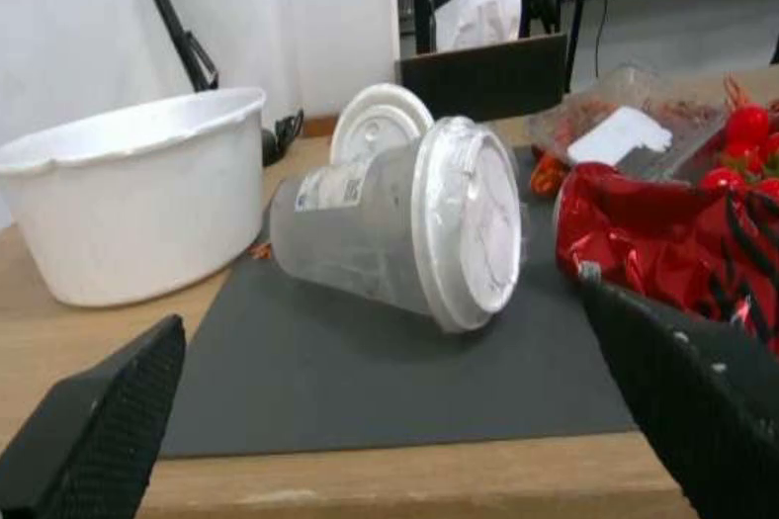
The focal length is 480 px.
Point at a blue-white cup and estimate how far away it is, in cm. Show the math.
Location: (351, 222)
Edges: (311, 281), (518, 201)
Span in pixels = √((518 − 311)² + (281 − 201)²) = 222 px
Real span ≈ 12.9 cm
Distance from the camera = focal length × real span ÷ span in pixels = 480 × 12.9 ÷ 222 = 27.9 cm
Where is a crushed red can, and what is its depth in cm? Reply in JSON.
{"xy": [707, 236], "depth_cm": 21.6}
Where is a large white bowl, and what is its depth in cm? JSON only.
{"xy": [133, 188], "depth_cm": 32.0}
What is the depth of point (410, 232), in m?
0.229
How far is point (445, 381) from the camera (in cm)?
23.4
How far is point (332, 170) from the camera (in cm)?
29.6
